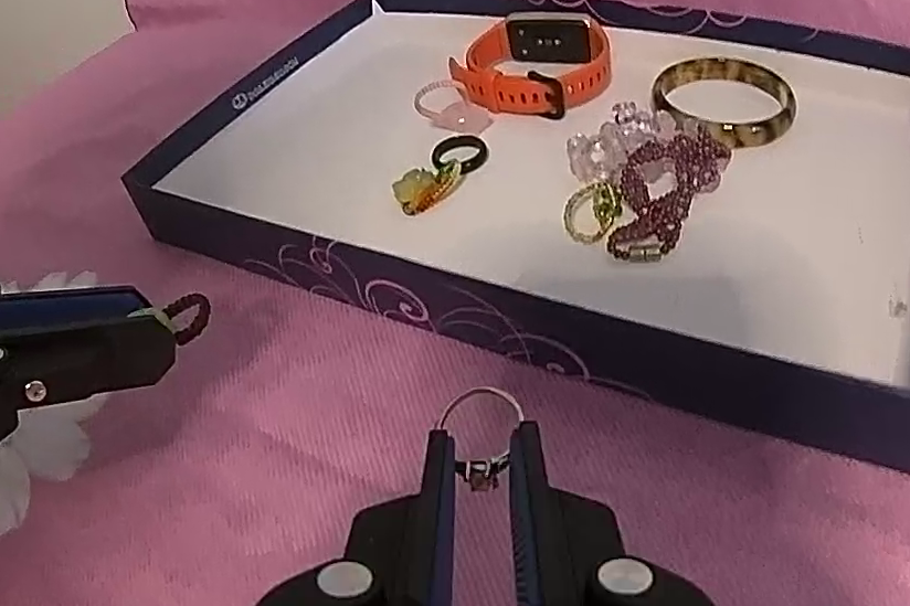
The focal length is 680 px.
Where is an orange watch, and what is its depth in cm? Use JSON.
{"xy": [518, 40], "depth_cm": 31.2}
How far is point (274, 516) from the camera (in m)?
0.169
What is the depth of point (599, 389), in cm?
18.2
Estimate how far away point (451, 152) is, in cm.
27.3
